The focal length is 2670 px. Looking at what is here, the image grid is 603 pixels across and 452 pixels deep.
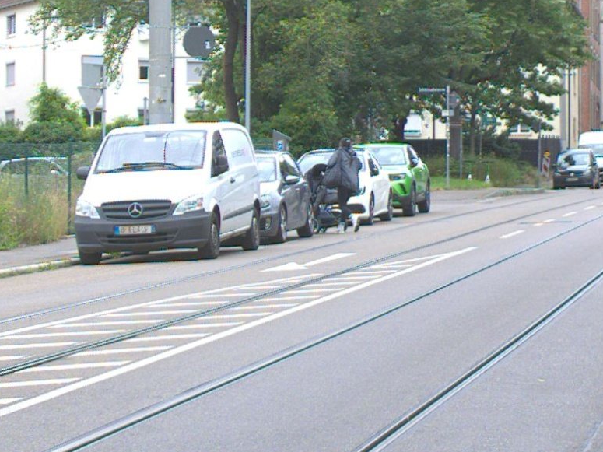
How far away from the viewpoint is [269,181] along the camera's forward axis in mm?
37673

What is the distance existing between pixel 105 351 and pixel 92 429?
5.55m

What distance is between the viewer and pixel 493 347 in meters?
19.4

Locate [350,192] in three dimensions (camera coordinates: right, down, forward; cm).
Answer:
(84, -57, 4527)

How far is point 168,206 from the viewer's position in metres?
35.3

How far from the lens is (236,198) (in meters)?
35.5

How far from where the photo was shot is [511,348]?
63.7 ft

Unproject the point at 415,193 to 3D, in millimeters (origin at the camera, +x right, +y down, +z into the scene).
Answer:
(2217, -625, 51859)

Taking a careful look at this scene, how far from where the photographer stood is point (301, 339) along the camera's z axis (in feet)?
66.0

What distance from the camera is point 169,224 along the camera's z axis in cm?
3521

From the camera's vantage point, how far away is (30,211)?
39046mm

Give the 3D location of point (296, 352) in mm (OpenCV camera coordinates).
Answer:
(-39, 896, 18990)

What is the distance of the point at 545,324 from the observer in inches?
855
